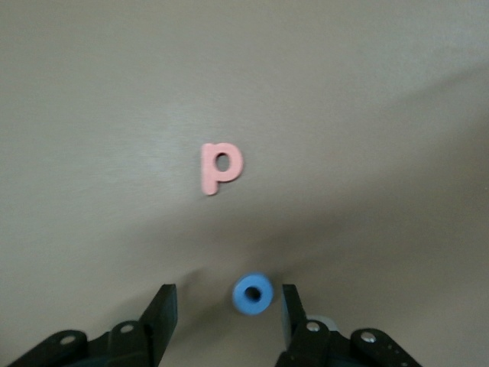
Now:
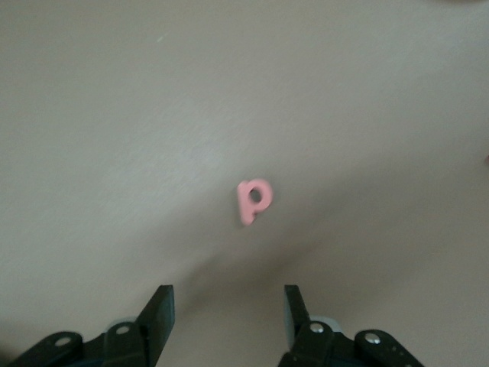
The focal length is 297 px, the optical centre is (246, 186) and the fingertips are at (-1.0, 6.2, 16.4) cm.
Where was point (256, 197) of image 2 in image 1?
[223, 163]
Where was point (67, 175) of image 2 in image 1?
out of view
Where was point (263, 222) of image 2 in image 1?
[229, 195]
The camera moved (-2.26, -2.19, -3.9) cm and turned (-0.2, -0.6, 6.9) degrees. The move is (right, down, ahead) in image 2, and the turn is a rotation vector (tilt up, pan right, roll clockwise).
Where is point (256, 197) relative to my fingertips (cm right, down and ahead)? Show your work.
Same point in image 1: (223, 163)
Lens distortion: small
Corrected for the turn = (223, 163) rotated by (0.2, 0.6, -6.9) degrees = (223, 165)
Parallax in x = 223 − 256 = -33 px
Pixels from centre = 223 − 246 = -23 px
Depth = (focal length × move right − pixels from centre × move ahead) / parallax = (297 × (-2.26) − (-23) × (-3.9)) / (-33) = (-671.22 − 89.7) / (-33) = -760.92 / (-33) = 23.1 cm
Right of the camera = (x − centre x) × depth / focal length = (256 − 246) × 23.1 / 297 = 0.8 cm
Down from the camera = (y − centre y) × depth / focal length = (197 − 186) × 23.1 / 297 = 0.9 cm
Offset = (right, down, depth) − fingertips = (0.8, 0.9, 23.1) − (-1.0, 6.2, 16.4) = (1.8, -5.3, 6.7) cm
Between the fingers? no
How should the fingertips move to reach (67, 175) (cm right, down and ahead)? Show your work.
Same point in image 1: out of view, so can't triangulate
Estimated depth ≈ 22.2 cm
Right of the camera = (x − centre x) × depth / focal length = (67 − 246) × 22.2 / 297 = -13.4 cm
Down from the camera = (y − centre y) × depth / focal length = (175 − 186) × 22.2 / 297 = -0.8 cm
Offset = (right, down, depth) − fingertips = (-13.4, -0.8, 22.2) − (-1.0, 6.2, 16.4) = (-12.4, -7.0, 5.8) cm
Between the fingers? no
